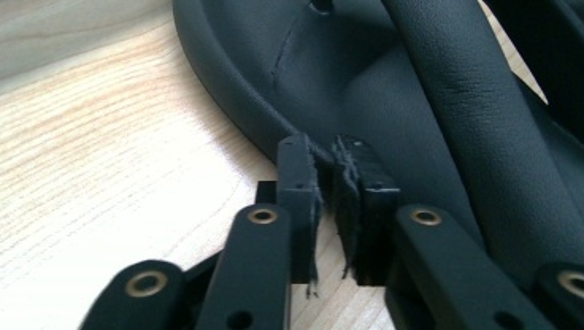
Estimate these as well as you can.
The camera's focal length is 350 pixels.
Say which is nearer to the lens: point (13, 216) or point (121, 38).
point (13, 216)
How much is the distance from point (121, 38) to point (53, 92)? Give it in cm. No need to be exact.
3
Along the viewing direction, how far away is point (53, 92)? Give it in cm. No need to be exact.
12
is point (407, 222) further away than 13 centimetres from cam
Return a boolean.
False
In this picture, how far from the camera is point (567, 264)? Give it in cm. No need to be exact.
6
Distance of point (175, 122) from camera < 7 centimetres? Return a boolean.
False
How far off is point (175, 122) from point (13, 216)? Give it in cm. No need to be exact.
6
